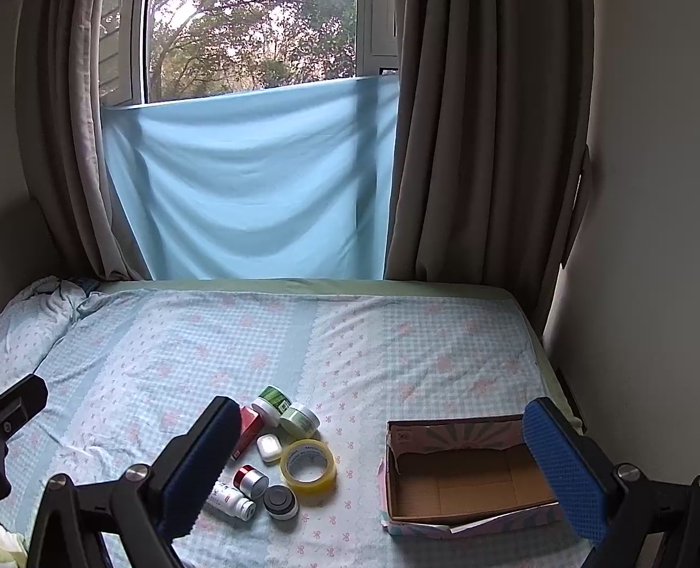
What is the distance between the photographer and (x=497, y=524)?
1.184ft

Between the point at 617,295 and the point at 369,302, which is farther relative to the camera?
the point at 369,302

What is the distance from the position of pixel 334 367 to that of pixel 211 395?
0.294 m

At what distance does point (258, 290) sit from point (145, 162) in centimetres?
76.8

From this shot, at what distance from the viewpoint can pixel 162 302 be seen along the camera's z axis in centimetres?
98.3

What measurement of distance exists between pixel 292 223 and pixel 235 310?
0.423 m

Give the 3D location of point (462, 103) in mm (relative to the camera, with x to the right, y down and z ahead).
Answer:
(282, -480, 751)

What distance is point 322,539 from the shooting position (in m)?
0.419

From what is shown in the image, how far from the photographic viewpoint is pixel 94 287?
1075 mm

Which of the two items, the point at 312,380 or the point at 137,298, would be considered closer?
the point at 312,380

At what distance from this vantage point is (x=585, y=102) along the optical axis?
0.629m

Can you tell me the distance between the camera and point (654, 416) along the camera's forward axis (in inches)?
17.05

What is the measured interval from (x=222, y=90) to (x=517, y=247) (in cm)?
116.5

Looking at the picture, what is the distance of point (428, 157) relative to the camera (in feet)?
2.799

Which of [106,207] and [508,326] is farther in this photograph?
[106,207]

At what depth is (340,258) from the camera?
4.178ft

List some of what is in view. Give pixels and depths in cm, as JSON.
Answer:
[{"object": "empty box", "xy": [467, 484], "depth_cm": 47.6}]

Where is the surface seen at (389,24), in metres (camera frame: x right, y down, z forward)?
(0.102, -0.836, 0.822)
